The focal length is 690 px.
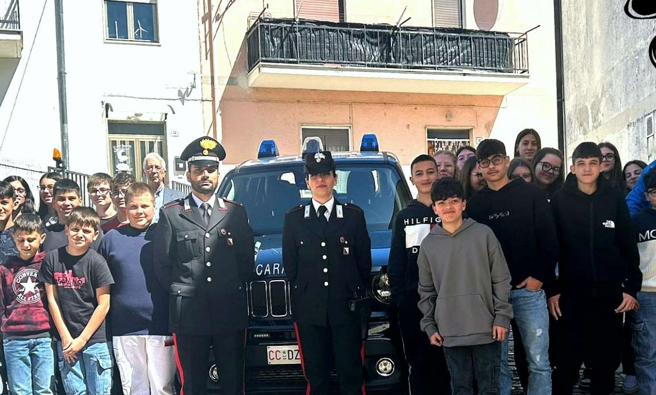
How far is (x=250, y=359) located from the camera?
15.2 feet

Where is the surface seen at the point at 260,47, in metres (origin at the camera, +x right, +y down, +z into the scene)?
(-1.56, -3.45, 16.02)

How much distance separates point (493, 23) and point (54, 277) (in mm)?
16518

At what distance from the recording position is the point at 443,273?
4.33 metres

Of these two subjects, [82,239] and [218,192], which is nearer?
[82,239]

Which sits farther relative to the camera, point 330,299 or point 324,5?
point 324,5

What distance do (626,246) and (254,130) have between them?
1291 cm

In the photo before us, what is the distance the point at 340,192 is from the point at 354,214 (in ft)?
4.50

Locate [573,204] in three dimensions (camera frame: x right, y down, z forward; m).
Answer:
(1.66, 0.05, 4.72)

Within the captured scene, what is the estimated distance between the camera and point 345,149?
17583 millimetres

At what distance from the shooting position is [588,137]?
12.9 metres

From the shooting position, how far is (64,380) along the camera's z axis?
4.56 metres

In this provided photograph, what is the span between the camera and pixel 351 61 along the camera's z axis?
16.6m

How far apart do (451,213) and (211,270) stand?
1.57 m

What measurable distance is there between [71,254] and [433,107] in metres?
14.7

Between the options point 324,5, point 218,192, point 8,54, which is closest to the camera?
point 218,192

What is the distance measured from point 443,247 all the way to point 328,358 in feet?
3.36

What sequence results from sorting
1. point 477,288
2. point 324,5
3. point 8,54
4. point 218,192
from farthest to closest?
point 324,5 > point 8,54 > point 218,192 > point 477,288

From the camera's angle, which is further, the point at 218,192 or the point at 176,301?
the point at 218,192

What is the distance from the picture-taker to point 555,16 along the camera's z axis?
13949 mm

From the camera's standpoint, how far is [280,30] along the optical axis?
16155 mm

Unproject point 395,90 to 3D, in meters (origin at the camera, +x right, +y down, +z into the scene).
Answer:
(1.71, -2.72, 17.79)

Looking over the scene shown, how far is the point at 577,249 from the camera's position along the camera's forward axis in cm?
464
